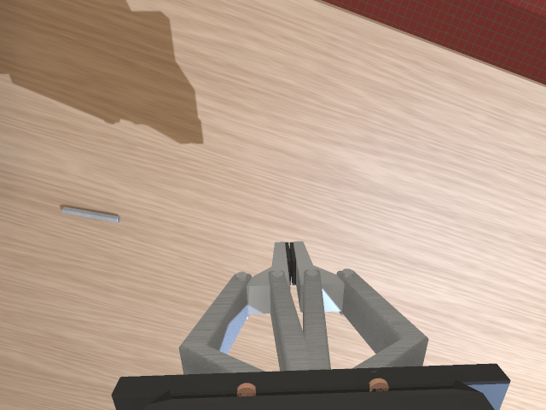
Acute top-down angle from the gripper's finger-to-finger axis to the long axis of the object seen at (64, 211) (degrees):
12 deg
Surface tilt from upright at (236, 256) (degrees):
90 deg
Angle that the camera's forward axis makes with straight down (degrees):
21 deg
